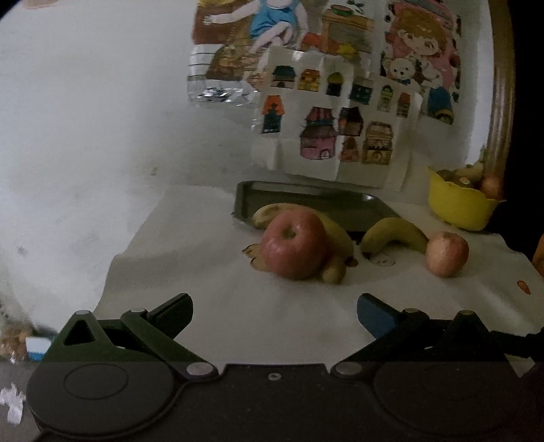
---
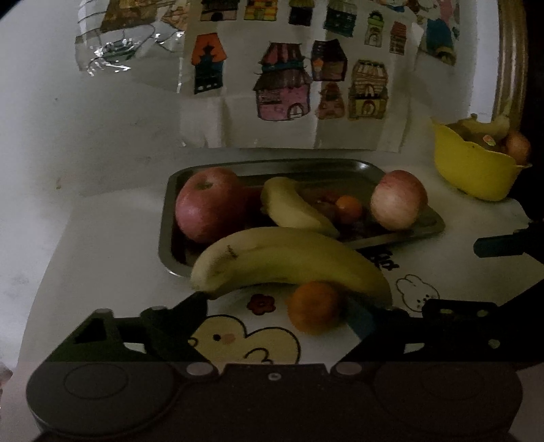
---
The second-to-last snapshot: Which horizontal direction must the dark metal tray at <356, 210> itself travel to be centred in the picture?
left
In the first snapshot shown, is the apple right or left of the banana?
left
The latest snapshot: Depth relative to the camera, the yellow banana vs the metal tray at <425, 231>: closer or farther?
closer
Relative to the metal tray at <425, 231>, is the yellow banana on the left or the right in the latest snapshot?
left
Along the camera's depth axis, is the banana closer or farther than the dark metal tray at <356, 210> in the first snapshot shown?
closer
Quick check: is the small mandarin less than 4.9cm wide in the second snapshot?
Yes.
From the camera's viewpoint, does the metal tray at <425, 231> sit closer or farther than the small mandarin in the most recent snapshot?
farther
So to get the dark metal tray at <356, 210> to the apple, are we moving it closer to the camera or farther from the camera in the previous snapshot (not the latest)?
closer
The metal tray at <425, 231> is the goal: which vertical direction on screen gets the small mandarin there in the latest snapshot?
up
